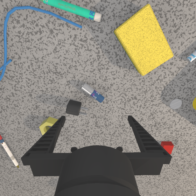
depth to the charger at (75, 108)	0.244 metres.
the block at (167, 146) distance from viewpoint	0.308 metres.
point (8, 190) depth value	0.412 metres.
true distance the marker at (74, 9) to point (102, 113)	0.197 metres.
